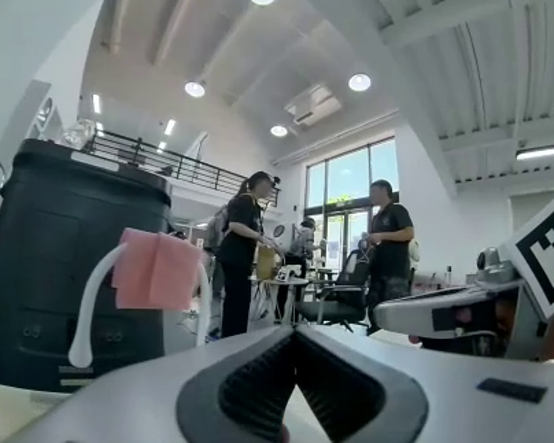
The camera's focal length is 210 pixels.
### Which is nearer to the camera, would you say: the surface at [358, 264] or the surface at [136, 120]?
surface at [358, 264]

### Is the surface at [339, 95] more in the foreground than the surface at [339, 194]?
yes

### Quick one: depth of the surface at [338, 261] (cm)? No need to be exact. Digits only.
532

